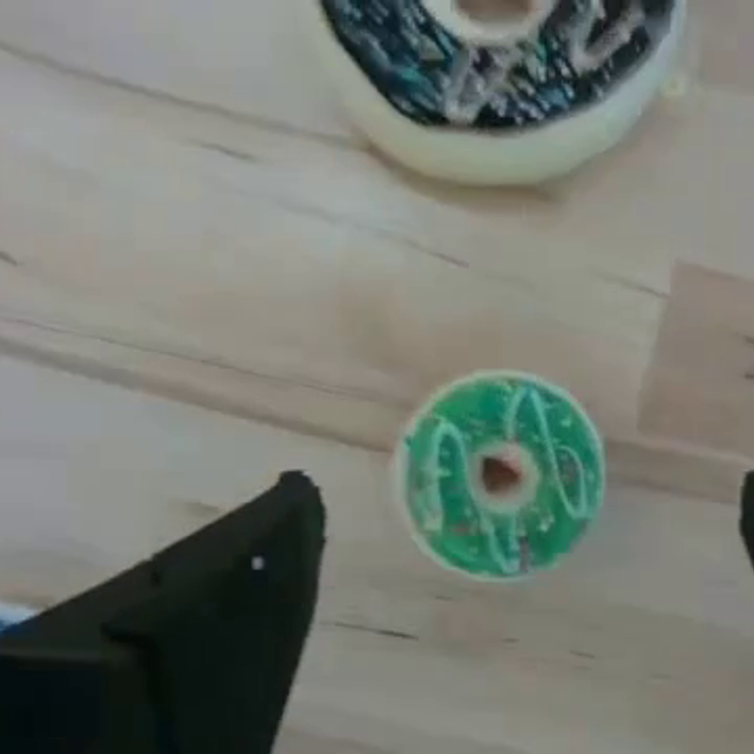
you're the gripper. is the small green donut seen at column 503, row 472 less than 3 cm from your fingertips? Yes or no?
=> No
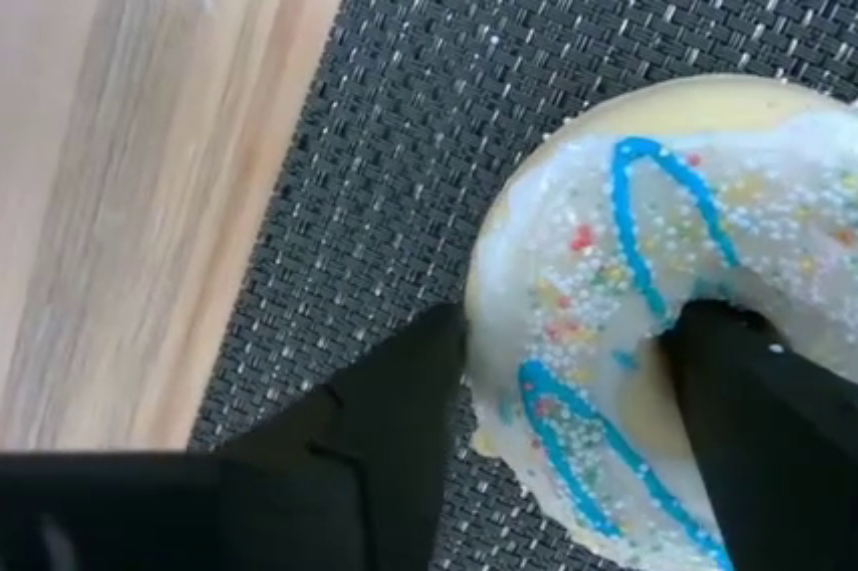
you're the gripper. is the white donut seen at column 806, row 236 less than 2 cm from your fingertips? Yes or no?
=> No
